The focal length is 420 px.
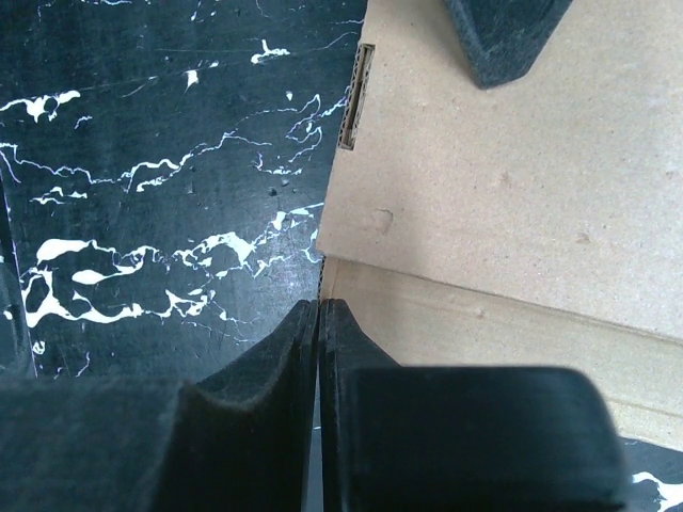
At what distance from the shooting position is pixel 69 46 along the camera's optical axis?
0.18 meters

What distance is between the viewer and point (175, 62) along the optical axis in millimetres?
177

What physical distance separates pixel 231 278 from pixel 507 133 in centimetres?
12.2

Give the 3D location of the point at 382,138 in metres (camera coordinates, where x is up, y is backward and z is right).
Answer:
(0.035, -0.122, 0.012)

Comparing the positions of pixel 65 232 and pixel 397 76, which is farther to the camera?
pixel 65 232

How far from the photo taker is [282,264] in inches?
7.02

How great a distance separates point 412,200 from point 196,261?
4.13 inches

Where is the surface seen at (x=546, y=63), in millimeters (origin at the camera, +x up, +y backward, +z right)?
(54, -114, 56)

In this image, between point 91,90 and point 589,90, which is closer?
point 589,90

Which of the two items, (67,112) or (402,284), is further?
(67,112)

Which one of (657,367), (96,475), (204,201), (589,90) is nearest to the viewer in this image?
(96,475)

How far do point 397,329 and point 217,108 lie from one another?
0.386 ft

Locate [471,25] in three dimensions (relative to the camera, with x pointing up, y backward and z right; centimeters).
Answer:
(5.6, -9.9, 3.1)

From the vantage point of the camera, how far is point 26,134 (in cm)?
18.7

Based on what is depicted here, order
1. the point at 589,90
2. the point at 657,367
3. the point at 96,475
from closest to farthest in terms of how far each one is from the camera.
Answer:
the point at 96,475 → the point at 589,90 → the point at 657,367

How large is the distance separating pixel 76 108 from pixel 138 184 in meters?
0.04

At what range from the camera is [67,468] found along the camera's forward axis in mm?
28

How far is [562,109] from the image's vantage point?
0.12 metres

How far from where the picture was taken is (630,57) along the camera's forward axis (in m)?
0.11

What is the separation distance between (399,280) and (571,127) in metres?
0.07

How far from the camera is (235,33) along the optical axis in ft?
0.57

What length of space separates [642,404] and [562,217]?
0.08 metres

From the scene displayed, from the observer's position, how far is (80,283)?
18.9 centimetres
